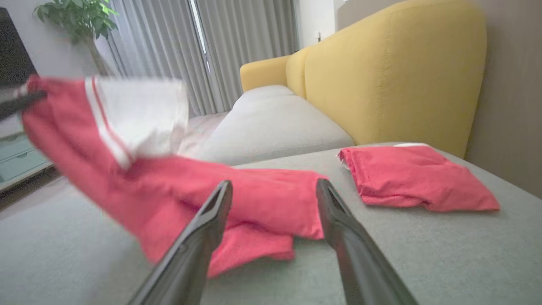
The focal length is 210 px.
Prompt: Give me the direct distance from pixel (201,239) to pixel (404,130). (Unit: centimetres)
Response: 64 cm

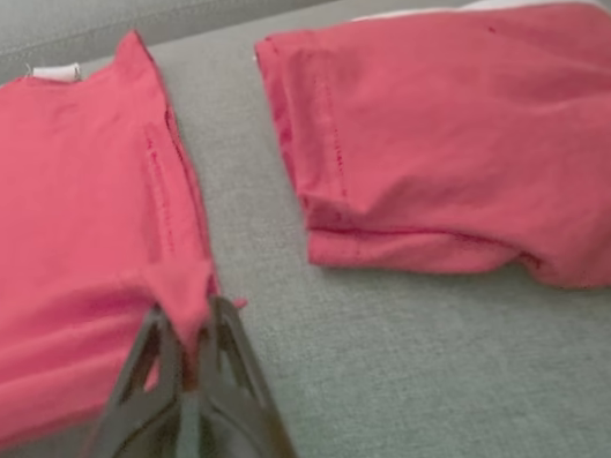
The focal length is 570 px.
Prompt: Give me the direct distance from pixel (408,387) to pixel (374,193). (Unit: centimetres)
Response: 7 cm

